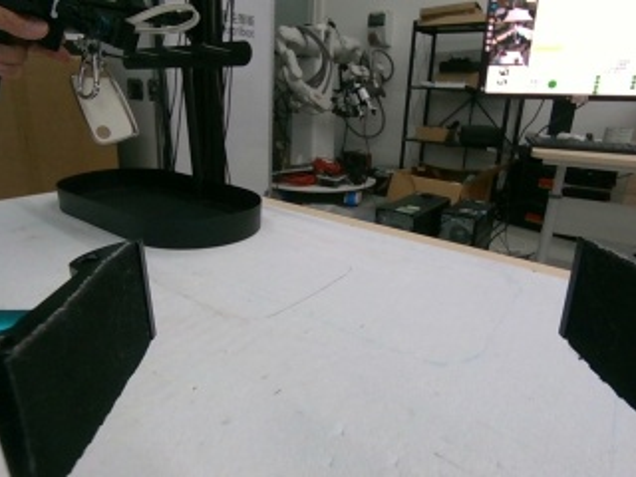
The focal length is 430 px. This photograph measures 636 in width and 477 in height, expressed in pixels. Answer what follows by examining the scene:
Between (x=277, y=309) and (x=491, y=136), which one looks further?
(x=491, y=136)

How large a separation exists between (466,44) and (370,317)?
3.260 m

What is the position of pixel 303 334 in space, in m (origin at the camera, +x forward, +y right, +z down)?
(0.283, -0.010, 0.063)

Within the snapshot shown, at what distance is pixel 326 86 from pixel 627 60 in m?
1.932

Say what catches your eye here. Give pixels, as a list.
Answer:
- tray (158,209)

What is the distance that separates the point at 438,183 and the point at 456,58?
1.114m

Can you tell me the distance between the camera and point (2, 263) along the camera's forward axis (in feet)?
1.218

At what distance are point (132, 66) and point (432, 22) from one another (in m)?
2.763

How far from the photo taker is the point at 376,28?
3.254 meters

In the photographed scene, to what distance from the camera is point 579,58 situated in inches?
57.05

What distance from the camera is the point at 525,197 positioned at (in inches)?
105.24

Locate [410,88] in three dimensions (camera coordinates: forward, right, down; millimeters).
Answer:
(3143, 670, -1089)

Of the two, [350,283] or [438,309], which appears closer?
[438,309]

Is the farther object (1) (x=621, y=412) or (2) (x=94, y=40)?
(2) (x=94, y=40)

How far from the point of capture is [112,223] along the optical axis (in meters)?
0.443

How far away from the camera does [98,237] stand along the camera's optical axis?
0.441 meters

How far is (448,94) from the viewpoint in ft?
10.693

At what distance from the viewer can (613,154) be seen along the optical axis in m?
1.266
